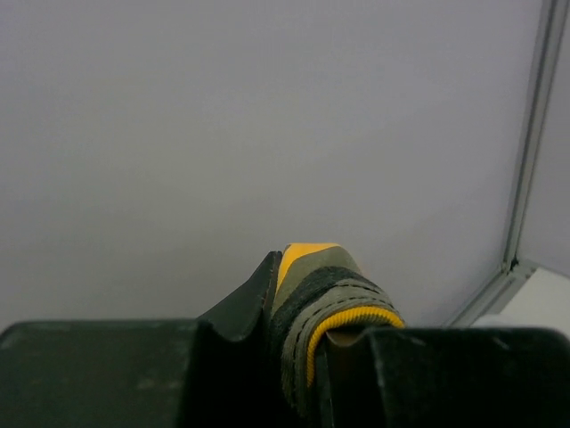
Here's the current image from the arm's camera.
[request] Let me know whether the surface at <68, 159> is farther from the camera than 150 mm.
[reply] Yep.
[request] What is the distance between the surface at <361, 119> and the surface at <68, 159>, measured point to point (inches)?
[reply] Close to 11.5 in.
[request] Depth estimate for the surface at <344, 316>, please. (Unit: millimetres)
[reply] That's 78 mm.
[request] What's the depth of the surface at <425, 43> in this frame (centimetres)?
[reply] Its depth is about 42.2 cm.
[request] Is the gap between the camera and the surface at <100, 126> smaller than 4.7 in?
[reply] Nope.
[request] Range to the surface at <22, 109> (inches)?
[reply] About 8.5 in.
